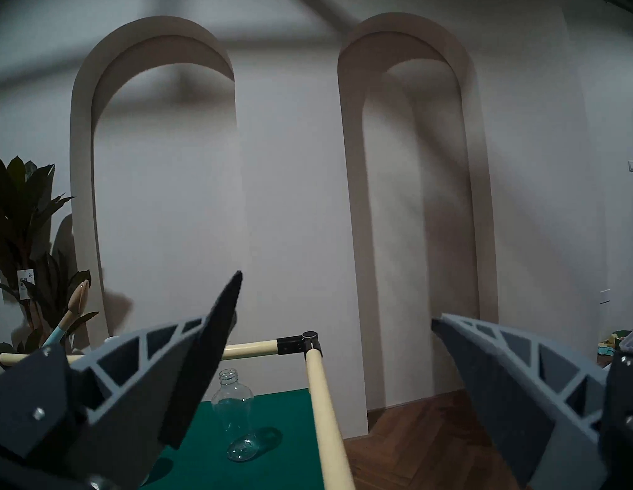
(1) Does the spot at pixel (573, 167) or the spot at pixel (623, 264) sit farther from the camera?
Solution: The spot at pixel (623, 264)
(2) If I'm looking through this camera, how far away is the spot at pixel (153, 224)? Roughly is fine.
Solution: Approximately 5 ft
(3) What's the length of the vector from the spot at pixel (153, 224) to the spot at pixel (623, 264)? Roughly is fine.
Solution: Approximately 11 ft
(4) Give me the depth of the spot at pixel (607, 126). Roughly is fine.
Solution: Approximately 6 ft
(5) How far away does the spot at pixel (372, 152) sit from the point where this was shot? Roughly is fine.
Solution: Approximately 5 ft
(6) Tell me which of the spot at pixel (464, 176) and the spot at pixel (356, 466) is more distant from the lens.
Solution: The spot at pixel (464, 176)
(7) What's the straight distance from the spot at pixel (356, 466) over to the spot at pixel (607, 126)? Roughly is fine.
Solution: Approximately 10 ft
